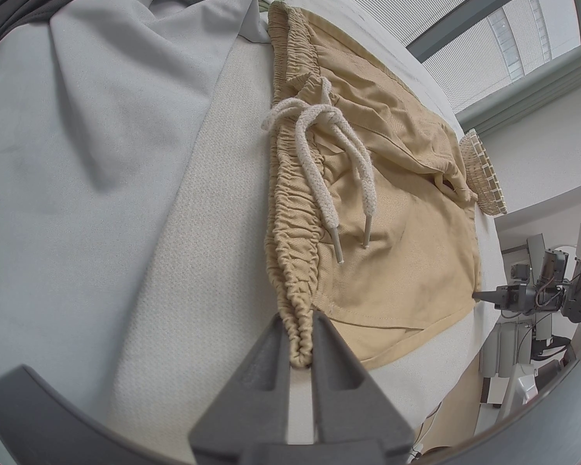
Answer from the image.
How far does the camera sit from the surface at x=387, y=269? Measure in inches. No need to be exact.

The surface at x=387, y=269 sits about 6in away.

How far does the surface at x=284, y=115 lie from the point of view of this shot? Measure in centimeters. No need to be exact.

Around 11cm.

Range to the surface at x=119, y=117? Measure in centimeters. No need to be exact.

7cm.

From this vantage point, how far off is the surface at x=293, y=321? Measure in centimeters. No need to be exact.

The surface at x=293, y=321 sits about 8cm away.

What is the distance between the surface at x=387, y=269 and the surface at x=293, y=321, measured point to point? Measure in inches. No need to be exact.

approx 4in

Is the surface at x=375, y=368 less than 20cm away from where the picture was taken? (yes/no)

Yes.

